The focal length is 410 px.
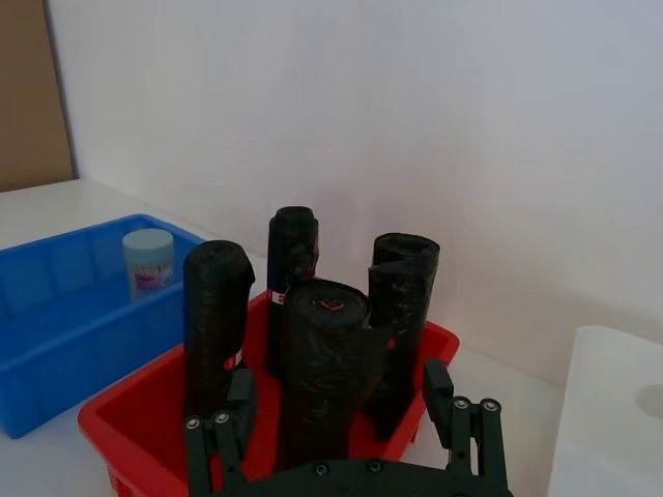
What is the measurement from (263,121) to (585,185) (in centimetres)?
36.5

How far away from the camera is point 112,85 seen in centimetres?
65.7

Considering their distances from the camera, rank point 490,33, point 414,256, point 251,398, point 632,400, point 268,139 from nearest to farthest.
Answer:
point 251,398 → point 414,256 → point 632,400 → point 490,33 → point 268,139

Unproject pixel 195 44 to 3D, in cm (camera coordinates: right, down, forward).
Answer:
(-17.7, -27.1, 53.5)

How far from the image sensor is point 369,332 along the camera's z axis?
19.8 centimetres

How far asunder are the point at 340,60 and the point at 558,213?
0.880 feet

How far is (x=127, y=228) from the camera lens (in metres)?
0.493

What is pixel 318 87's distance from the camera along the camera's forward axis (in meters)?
0.460

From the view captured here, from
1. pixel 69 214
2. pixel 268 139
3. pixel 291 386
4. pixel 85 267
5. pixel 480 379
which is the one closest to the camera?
pixel 291 386

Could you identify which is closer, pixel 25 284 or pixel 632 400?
pixel 632 400

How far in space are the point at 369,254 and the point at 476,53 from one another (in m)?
0.240

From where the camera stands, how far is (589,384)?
320 millimetres

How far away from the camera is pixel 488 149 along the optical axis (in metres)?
0.382

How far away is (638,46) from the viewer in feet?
0.986

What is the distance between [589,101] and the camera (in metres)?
0.328

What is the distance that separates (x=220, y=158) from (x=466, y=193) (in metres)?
0.349

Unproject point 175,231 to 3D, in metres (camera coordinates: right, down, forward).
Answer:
(-0.180, -0.021, 0.476)

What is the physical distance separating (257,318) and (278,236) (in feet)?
0.299

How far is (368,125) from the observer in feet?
1.448

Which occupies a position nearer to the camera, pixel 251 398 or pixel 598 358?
pixel 251 398

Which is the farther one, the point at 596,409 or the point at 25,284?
the point at 25,284

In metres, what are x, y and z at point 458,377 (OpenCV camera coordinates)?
(0.131, 0.131, 0.413)

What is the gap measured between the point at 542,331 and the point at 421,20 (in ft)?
1.068
